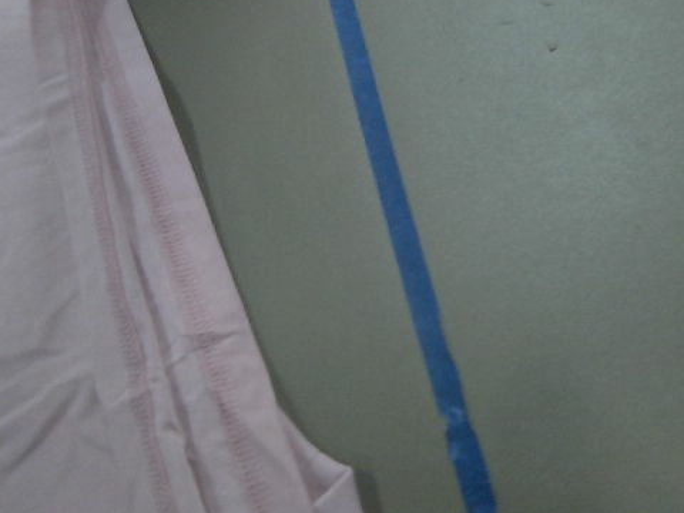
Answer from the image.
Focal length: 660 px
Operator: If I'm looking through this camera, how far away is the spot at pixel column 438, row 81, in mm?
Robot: roughly 254 mm
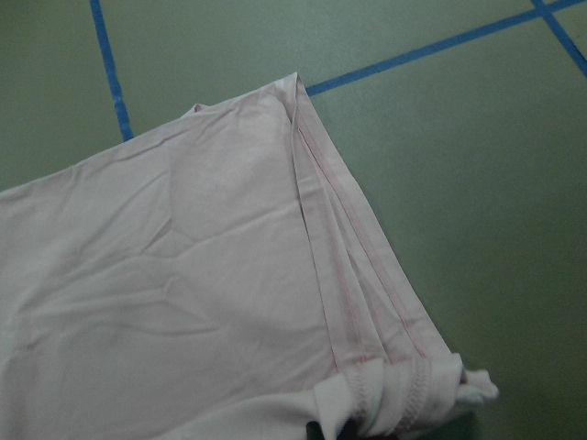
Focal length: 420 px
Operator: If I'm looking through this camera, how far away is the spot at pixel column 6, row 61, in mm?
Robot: roughly 420 mm
